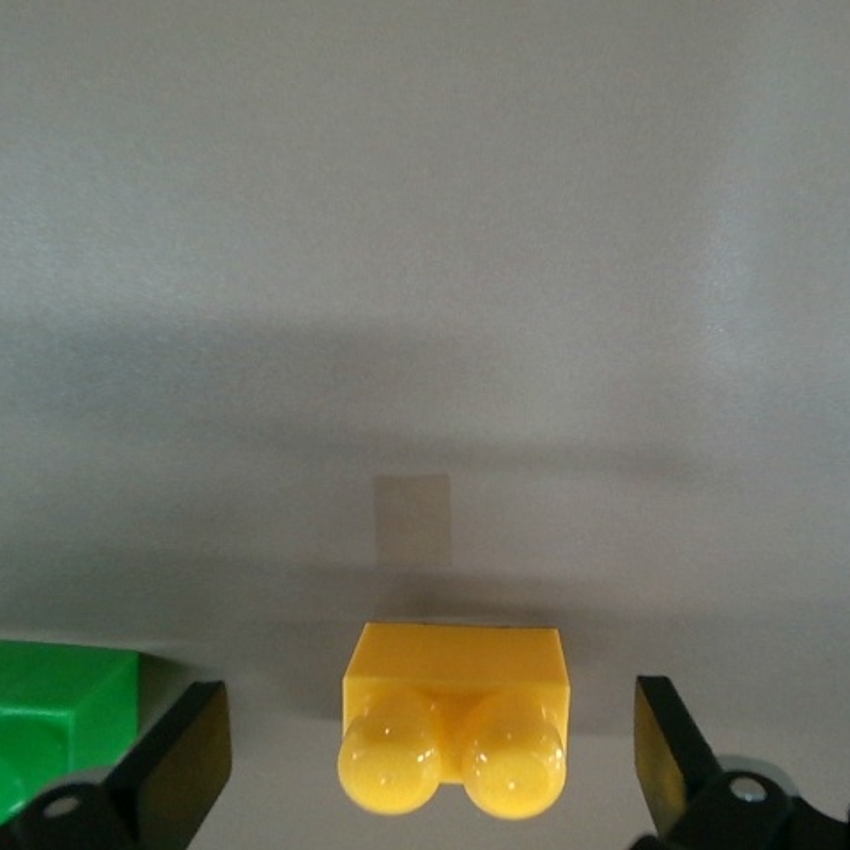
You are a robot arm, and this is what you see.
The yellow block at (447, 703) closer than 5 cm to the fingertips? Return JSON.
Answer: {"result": true}
